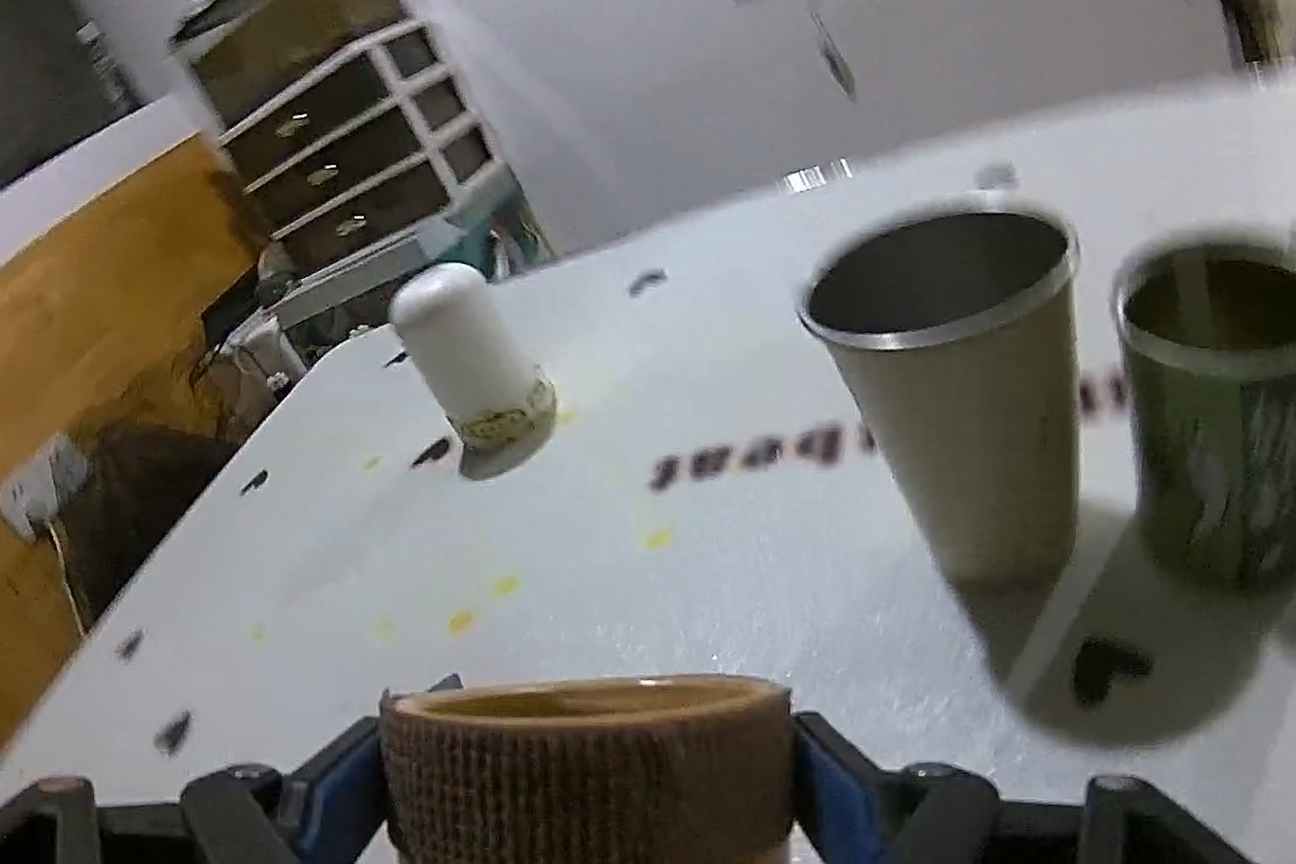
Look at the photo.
**Question:** Pick the nearer of the white upside-down cup near (469,356) and the green cup near (1236,420).
**Answer:** The green cup.

**Question:** What would a ruler say the white upside-down cup near (469,356) is, lengthwise?
**Answer:** About 11.3 cm.

**Question:** Distance of the grey metal cup near (962,397) from the lens?
**Answer:** About 21.1 cm.

**Question:** What width must the gripper clear to close on the white upside-down cup near (469,356)?
**Answer:** About 5.8 cm.

